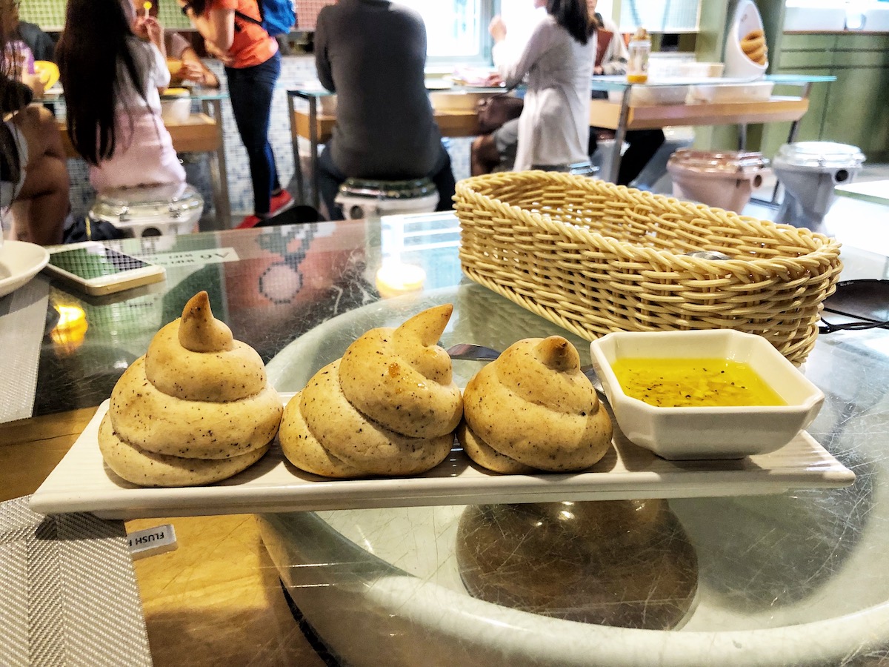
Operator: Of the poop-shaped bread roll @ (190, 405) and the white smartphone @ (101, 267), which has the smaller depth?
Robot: the poop-shaped bread roll
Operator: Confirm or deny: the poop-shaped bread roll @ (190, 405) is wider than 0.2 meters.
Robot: no
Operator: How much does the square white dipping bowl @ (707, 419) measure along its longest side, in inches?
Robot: 3.6 inches
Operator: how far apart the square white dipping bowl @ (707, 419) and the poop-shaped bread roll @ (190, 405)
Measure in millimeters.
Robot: 210 millimeters
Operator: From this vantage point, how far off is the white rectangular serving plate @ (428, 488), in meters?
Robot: 0.360 meters
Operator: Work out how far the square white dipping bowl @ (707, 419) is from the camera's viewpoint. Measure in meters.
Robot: 0.359 meters
